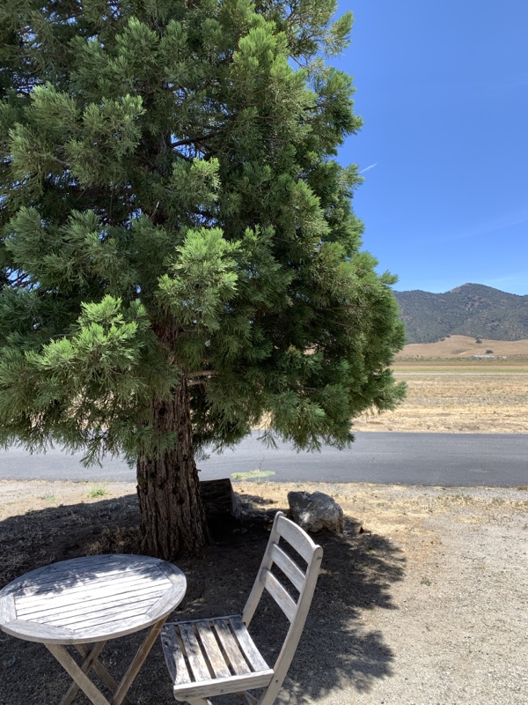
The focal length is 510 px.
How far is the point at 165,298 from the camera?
9.58 ft

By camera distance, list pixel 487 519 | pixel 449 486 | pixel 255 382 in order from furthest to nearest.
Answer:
1. pixel 449 486
2. pixel 487 519
3. pixel 255 382

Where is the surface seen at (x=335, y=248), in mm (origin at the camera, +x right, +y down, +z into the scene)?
(518, -753, 3715)

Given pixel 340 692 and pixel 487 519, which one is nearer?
pixel 340 692

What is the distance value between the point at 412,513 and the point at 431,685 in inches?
145

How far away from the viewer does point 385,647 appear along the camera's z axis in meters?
3.38

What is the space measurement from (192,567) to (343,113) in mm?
3956

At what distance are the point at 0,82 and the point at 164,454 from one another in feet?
10.7

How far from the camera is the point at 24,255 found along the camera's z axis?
3018 mm

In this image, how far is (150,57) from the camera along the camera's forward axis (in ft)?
10.9

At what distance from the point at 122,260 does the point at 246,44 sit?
5.23 feet

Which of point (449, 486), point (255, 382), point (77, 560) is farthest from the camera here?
point (449, 486)

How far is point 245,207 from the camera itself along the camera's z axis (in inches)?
140

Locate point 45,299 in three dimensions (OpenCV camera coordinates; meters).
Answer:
(-1.37, -0.33, 3.23)

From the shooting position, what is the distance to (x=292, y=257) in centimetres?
370

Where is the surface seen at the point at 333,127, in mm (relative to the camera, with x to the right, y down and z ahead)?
(561, -1804, 4129)

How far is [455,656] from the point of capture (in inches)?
128

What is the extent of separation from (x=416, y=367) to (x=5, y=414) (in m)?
60.2

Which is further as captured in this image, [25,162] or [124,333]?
[25,162]

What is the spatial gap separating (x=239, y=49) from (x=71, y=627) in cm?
354

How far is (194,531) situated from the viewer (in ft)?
15.5

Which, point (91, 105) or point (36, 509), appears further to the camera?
point (36, 509)

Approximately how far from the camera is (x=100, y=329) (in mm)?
2502
